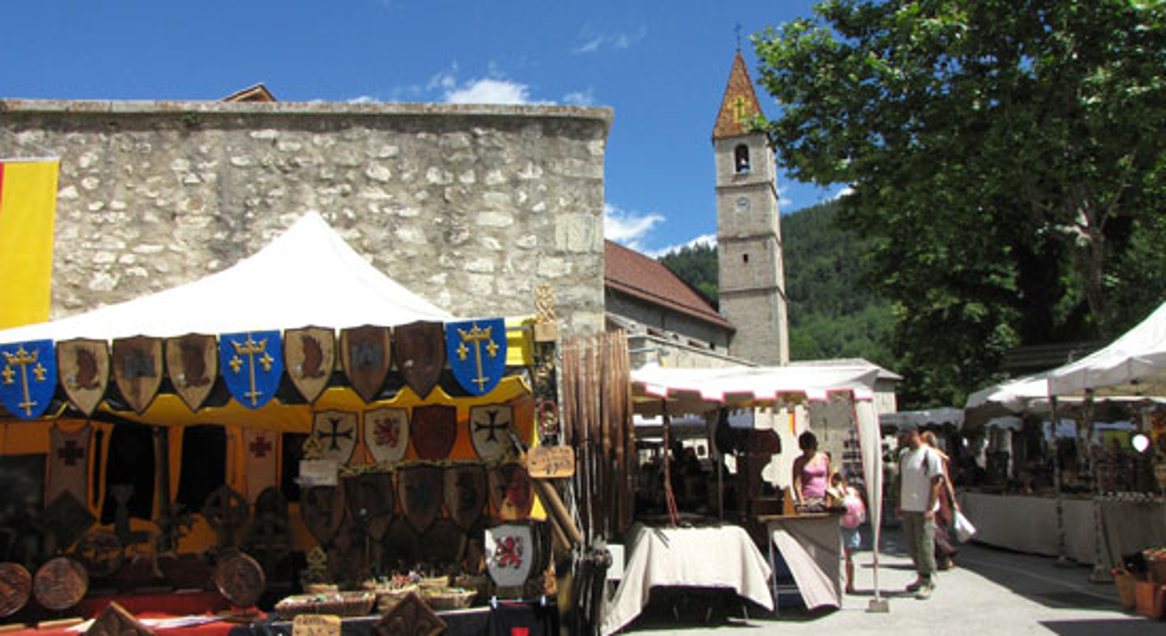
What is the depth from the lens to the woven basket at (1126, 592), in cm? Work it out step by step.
Edge pixels: (1122, 569), (1128, 610)
Real size across the view: about 33.0 cm
Apparent size = sqrt((1128 - 1122)^2 + (610 - 569)^2) = 41 px
Focal length: about 880 px
Distance from the camera = focal length * real size / apparent size = 880 * 33.0 / 41 = 708.3 cm
